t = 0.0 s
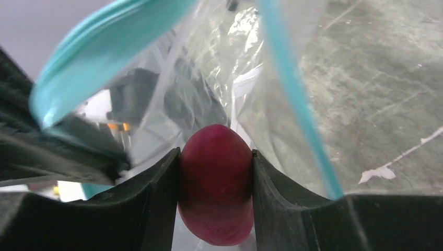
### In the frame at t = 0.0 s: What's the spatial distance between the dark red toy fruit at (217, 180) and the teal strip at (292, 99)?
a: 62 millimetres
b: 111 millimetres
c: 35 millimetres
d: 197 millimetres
d

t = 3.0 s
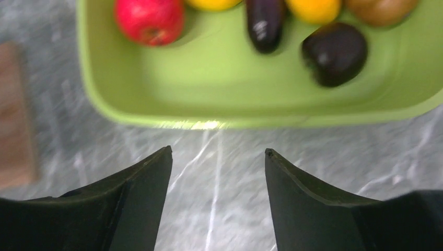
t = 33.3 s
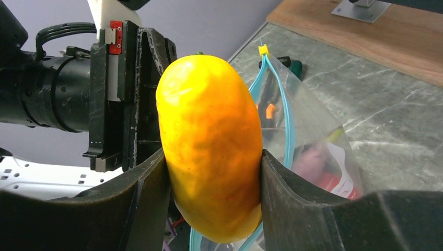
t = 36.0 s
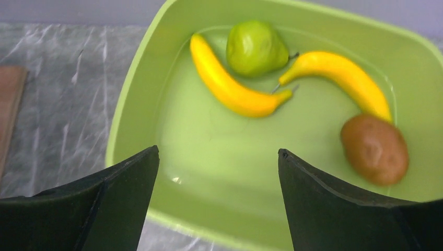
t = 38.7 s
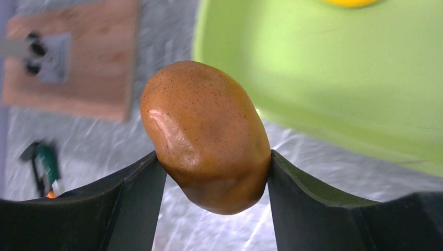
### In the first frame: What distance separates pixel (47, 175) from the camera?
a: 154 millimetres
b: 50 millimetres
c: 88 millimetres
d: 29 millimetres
c

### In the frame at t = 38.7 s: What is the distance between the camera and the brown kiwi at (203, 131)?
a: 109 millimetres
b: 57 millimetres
a

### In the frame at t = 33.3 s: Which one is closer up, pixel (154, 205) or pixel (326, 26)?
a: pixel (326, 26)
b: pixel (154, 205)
b

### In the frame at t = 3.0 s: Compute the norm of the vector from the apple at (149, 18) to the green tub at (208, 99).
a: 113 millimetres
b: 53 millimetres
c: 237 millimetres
a

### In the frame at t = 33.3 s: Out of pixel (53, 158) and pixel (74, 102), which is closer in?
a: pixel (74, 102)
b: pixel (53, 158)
a

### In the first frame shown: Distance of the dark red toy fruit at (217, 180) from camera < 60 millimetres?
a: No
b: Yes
a

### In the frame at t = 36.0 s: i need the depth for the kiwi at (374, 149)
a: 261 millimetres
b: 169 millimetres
a

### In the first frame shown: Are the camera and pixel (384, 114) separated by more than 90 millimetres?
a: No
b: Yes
b

